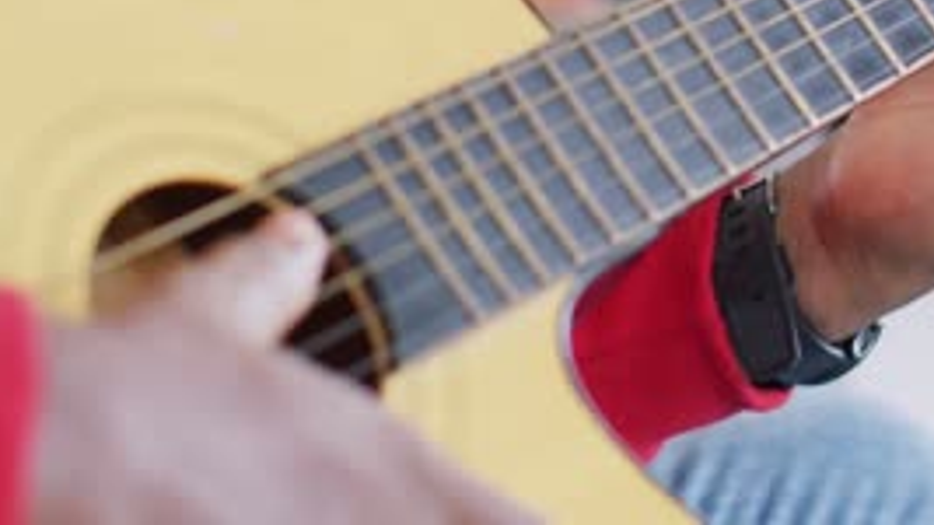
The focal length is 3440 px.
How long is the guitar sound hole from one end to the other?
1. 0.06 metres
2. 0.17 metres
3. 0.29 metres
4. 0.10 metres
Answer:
4
